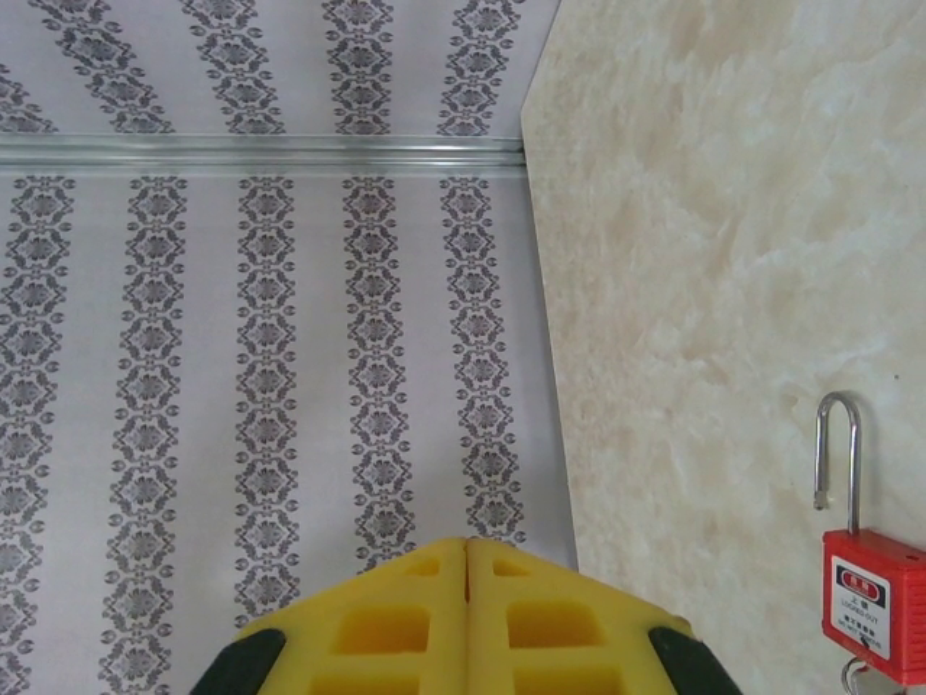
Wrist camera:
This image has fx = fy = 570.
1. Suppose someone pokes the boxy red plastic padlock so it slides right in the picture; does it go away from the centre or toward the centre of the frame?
Away from the centre
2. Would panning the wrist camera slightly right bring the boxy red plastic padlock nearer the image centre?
Yes
